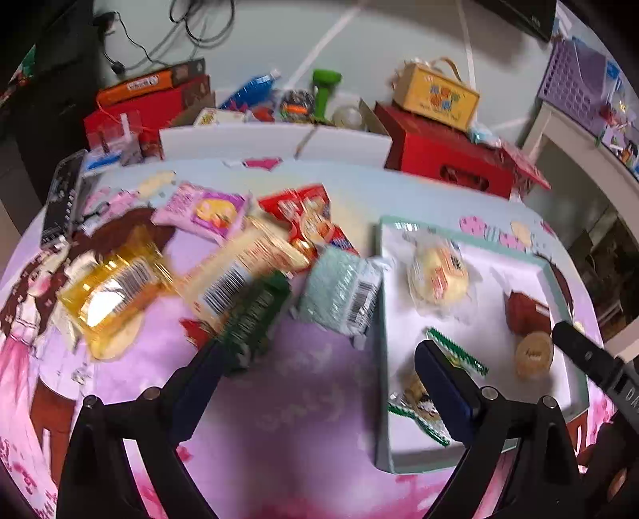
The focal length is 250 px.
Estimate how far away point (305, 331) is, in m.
0.189
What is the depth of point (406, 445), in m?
0.141
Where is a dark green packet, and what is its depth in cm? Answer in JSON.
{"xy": [256, 319], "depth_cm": 14.8}
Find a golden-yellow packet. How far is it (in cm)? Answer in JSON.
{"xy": [112, 292], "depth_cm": 13.2}
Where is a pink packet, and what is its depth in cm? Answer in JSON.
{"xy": [204, 210], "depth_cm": 21.0}
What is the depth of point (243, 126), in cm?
32.8
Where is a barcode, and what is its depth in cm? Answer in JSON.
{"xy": [362, 304], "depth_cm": 17.3}
